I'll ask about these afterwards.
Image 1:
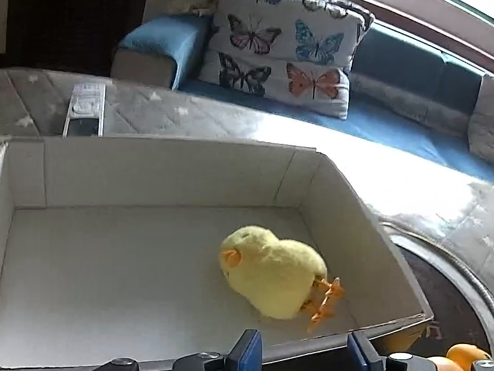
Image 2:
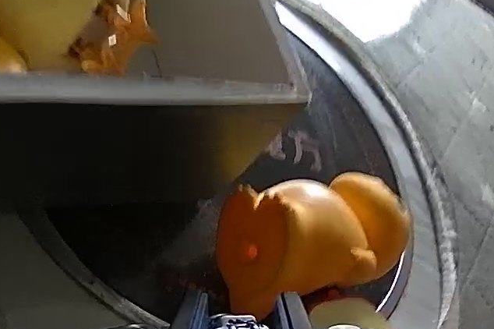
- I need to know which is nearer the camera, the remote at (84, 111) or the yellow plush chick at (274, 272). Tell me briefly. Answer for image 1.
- Looks like the yellow plush chick.
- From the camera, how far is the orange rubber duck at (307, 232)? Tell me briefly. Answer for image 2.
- Roughly 19.7 cm from the viewpoint.
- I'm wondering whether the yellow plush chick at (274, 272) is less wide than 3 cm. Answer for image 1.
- No.
